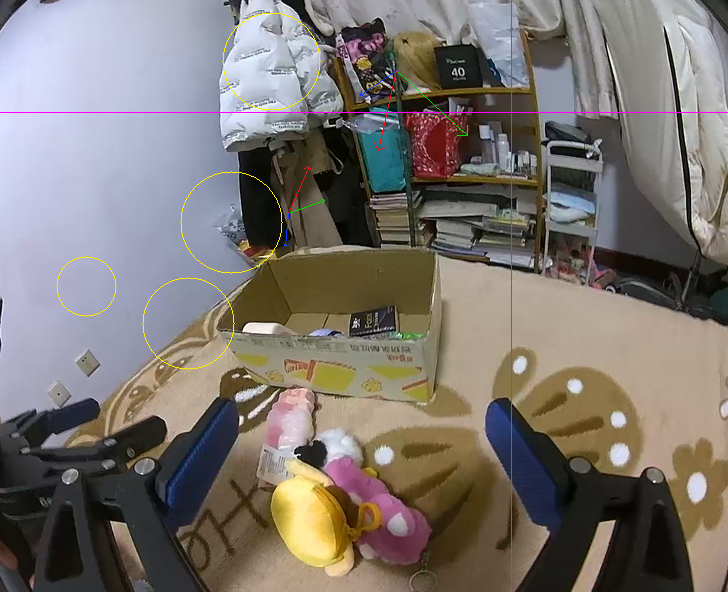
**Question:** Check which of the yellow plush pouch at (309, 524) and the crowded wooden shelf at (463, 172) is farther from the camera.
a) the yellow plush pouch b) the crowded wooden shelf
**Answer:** b) the crowded wooden shelf

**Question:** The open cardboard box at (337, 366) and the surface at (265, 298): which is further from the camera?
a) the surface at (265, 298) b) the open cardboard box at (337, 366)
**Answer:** a) the surface at (265, 298)

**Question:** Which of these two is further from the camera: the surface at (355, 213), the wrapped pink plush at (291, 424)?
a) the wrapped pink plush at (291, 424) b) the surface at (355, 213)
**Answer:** b) the surface at (355, 213)

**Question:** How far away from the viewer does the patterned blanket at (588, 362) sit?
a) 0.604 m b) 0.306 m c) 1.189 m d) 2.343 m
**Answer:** b) 0.306 m

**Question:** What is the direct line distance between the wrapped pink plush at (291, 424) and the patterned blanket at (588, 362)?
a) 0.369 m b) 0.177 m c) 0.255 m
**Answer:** a) 0.369 m

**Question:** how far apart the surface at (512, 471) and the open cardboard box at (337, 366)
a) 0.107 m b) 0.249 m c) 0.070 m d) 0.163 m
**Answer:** b) 0.249 m

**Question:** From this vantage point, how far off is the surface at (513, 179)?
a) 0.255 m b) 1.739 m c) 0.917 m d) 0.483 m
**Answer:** c) 0.917 m

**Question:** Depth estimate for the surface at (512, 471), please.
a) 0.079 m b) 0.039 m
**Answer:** a) 0.079 m

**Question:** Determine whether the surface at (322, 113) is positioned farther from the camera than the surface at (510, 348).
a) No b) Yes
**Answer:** b) Yes

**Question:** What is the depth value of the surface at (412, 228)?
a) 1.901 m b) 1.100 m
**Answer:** b) 1.100 m

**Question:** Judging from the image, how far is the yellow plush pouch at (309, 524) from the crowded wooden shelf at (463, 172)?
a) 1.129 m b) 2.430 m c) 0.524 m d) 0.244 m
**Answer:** a) 1.129 m

